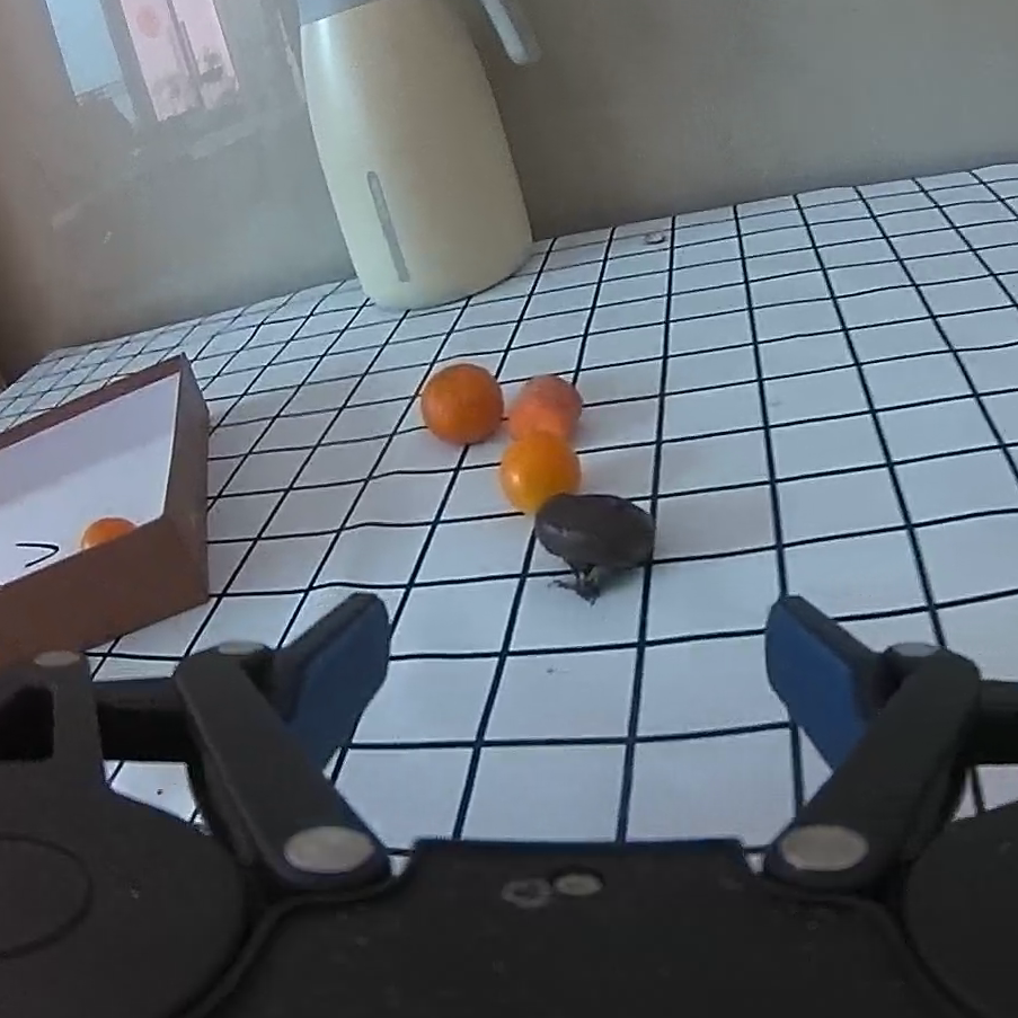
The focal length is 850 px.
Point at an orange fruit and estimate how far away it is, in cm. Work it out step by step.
Pixel: (459, 400)
Edges: (419, 404), (503, 404)
Size in pixels = 503 - 419 = 84 px
Physical size ~ 3.9 cm
Depth = focal length * physical size / size in pixels = 850 * 3.9 / 84 = 39.5 cm
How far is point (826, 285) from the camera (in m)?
0.456
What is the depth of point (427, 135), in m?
0.517
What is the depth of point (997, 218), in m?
0.484
